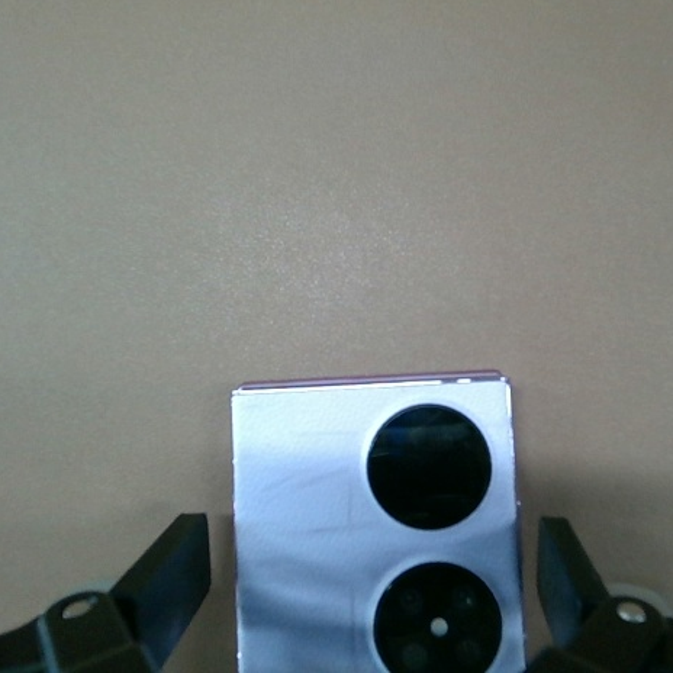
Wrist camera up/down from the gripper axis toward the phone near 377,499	Up.
